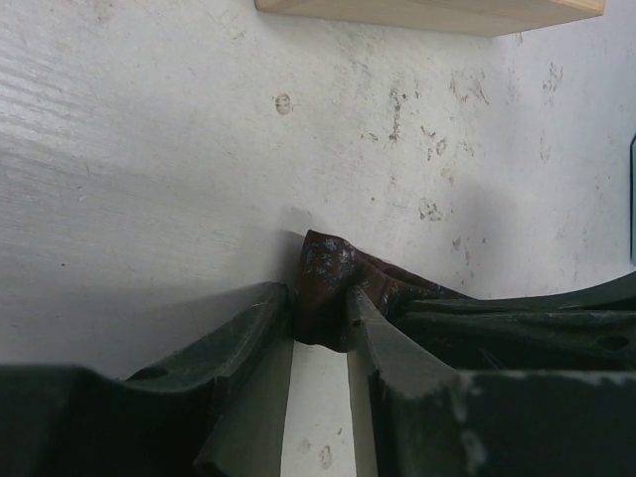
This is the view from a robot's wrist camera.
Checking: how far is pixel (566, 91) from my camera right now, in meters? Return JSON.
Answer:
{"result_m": 0.323}
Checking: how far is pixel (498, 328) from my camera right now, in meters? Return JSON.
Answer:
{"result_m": 0.160}
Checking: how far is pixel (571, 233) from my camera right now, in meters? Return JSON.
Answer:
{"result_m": 0.377}
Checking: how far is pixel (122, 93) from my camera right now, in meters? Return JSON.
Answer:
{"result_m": 0.110}
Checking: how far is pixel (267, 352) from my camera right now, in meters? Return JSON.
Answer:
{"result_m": 0.098}
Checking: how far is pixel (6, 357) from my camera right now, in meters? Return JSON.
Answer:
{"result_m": 0.100}
